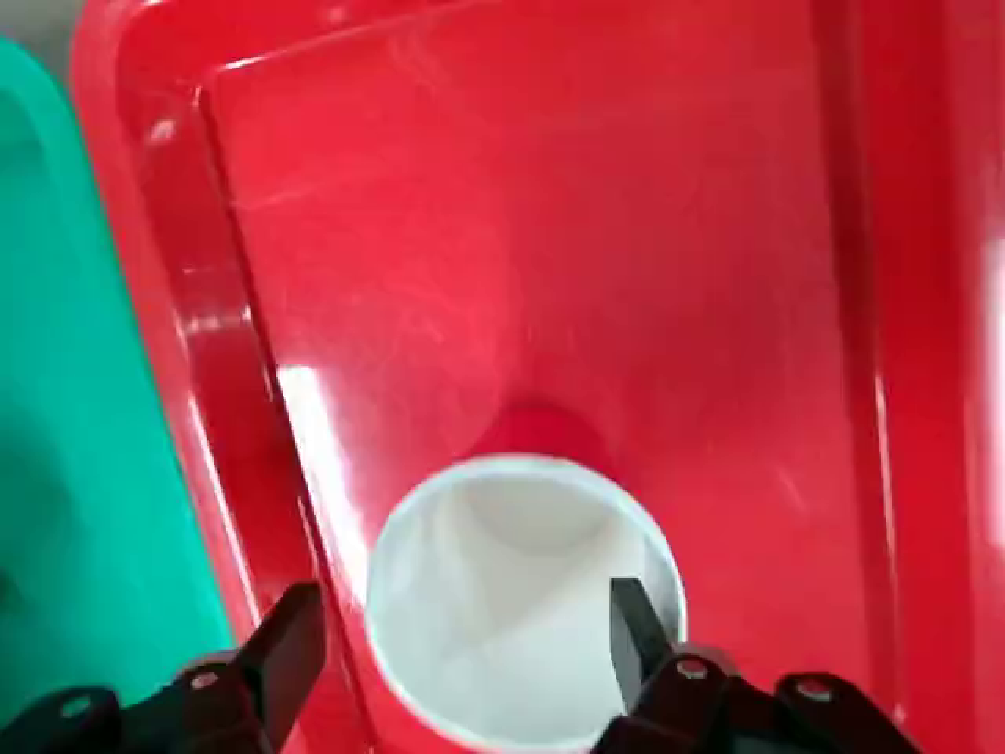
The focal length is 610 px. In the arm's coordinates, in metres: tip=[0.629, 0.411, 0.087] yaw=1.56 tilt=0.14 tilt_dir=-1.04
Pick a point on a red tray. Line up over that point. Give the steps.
Red tray: at (676, 244)
Going straight down, the gripper lands at: (503, 495)
Error right in the picture ≈ 0.058 m
Error up in the picture ≈ 0.090 m
Picture right, in the arm's axes = (cos(yaw), sin(yaw)) = (cos(1.56), sin(1.56)) = (0.011, 1.000)
Picture up, in the arm's axes = (-sin(yaw), cos(yaw)) = (-1.000, 0.011)
Move = error right × picture right + error up × picture up = 0.058 × (0.011, 1.000) + 0.090 × (-1.000, 0.011) = (-0.089, 0.059) m
Target = tip + move = (0.629, 0.411) + (-0.089, 0.059) = (0.540, 0.470) m
Length of the move = √((-0.089)² + 0.059²) = 0.107 m
Already lined up (within 0.02 m)? 0.107 ≥ 0.02, so no
